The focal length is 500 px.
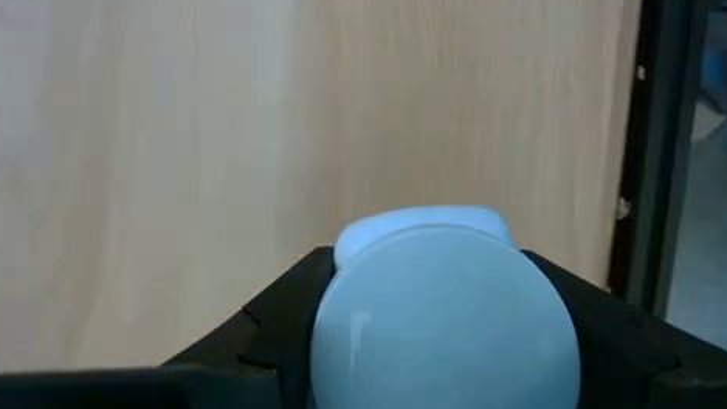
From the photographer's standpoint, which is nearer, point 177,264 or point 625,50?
point 177,264

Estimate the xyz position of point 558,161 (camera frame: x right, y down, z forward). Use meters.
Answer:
(0.069, -0.015, 0.174)

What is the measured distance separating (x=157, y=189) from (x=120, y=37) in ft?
0.176

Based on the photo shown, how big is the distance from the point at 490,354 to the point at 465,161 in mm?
112

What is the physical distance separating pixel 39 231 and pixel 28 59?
76mm

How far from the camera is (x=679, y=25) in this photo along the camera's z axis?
8.15 inches

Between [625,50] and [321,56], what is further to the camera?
[625,50]

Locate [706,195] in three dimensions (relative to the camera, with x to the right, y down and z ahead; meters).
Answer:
(0.700, -0.018, 0.995)

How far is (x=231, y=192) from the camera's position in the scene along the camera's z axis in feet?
0.585

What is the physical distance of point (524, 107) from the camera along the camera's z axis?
17.2 cm

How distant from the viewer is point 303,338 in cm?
7.2

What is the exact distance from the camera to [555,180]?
17.5cm

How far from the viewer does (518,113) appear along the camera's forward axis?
0.566 ft

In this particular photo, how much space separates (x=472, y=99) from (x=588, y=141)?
1.72 inches

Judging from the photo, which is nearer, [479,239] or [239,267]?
[479,239]

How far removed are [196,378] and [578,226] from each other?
16.0 cm

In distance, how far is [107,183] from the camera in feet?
0.587

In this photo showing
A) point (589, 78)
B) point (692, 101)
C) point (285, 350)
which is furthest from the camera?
point (692, 101)

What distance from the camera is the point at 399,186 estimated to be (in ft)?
0.579

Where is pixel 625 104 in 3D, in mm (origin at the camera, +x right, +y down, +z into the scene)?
(117, -45, 219)

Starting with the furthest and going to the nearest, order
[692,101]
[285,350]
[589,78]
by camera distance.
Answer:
[692,101], [589,78], [285,350]

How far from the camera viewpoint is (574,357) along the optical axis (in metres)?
0.070

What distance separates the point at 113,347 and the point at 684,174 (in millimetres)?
244
